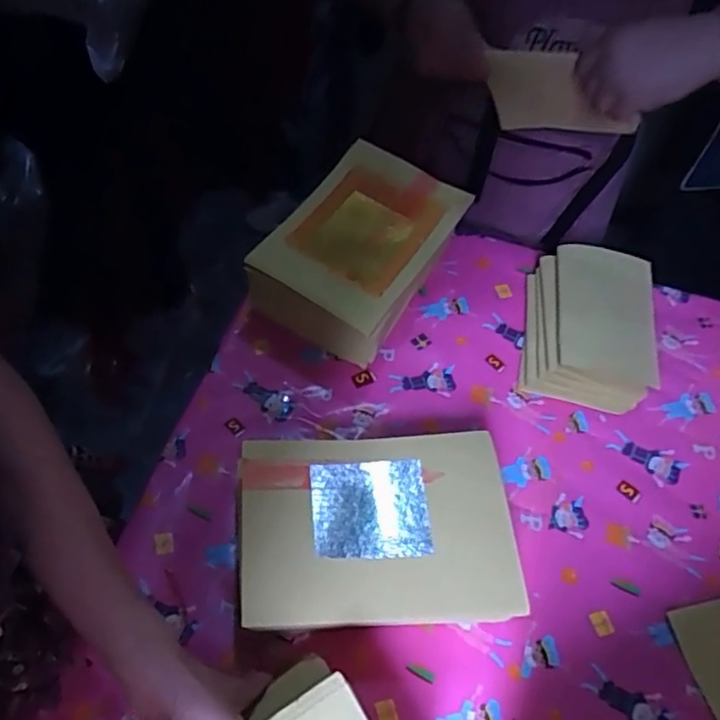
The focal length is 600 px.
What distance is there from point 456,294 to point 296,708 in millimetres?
513

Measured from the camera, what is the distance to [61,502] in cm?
35.9

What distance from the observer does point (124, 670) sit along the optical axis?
0.37 meters

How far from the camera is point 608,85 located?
1.709 ft

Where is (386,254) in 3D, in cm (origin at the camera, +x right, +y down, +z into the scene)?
(2.6, -11.2, 66.0)

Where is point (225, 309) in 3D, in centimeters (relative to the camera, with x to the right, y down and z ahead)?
(-36.6, -13.3, 160.3)

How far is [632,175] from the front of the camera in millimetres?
1283

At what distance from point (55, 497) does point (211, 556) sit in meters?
0.25

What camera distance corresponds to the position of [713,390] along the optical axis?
2.366 feet

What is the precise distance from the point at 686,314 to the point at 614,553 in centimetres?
31.3

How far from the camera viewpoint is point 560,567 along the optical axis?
24.01 inches

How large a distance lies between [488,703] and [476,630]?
0.195 ft

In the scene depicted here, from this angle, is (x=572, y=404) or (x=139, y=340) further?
(x=139, y=340)

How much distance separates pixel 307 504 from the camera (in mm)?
530

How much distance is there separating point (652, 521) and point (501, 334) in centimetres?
25.3

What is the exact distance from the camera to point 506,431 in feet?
2.21

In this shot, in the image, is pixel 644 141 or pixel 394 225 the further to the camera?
pixel 644 141

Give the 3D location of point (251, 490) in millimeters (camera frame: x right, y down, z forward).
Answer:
(-99, 118, 530)

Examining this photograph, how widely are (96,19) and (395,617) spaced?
3.318 ft

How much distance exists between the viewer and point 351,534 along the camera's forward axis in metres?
0.52

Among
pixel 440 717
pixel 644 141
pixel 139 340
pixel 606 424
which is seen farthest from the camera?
pixel 139 340

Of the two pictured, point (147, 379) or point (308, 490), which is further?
point (147, 379)

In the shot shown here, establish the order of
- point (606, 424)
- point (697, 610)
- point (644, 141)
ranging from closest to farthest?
1. point (697, 610)
2. point (606, 424)
3. point (644, 141)
